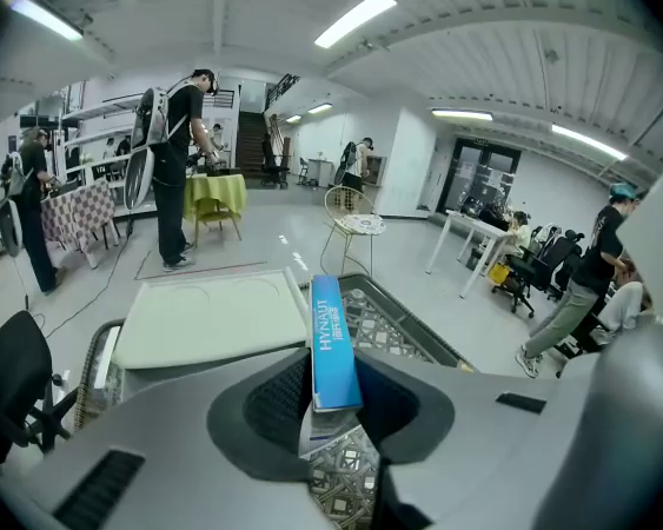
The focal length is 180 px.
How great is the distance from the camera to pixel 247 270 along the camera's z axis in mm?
1446

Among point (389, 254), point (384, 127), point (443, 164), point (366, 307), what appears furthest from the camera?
point (443, 164)

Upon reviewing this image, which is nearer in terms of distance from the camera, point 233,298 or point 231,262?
point 233,298

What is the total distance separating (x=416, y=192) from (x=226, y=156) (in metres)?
5.054

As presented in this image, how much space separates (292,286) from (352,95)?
500.1 cm

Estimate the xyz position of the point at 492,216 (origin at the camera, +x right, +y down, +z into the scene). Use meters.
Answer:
(2.028, -0.604, 1.738)

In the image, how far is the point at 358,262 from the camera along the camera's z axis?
193.3 centimetres

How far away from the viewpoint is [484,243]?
2.789 meters

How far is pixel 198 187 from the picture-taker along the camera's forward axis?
1.241 meters

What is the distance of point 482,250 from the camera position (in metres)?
2.397

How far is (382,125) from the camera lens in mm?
2958

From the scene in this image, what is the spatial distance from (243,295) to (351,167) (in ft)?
10.966

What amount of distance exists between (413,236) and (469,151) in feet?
11.183

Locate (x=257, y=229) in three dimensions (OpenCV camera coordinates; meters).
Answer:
(-0.976, -0.471, 2.209)

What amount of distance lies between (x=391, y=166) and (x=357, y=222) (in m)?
2.478

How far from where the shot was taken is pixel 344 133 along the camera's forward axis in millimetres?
3751

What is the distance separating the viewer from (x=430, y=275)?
1967 mm

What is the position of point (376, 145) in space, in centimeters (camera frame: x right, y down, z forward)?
(93.2, -248.1, 320.6)

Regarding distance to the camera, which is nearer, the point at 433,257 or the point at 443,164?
the point at 433,257

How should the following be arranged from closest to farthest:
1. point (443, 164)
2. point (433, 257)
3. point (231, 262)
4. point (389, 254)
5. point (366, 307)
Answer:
point (366, 307), point (231, 262), point (433, 257), point (389, 254), point (443, 164)

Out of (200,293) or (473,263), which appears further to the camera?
(473,263)

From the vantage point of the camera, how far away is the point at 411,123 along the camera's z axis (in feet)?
9.213

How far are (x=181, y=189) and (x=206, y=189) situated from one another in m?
0.265
